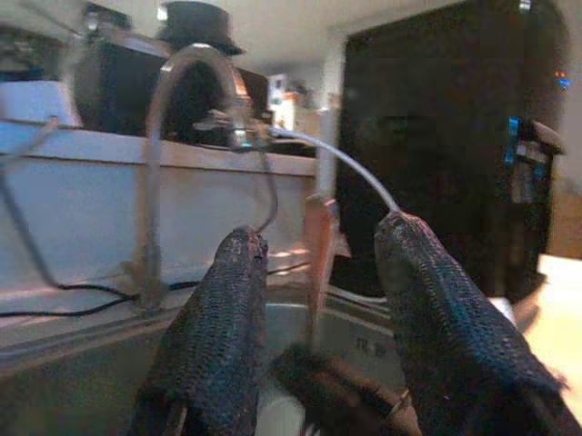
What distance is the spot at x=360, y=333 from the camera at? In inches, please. It's roughly 21.4 inches from the lens.
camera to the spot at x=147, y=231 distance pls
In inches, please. About 19.4 inches from the camera.
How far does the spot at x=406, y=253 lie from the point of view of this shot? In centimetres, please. Around 8.3 centimetres.
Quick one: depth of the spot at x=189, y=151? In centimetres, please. Estimated at 53.8 centimetres.
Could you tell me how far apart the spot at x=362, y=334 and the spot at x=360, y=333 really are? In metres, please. roughly 0.003 metres
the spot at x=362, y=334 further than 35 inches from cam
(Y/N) N
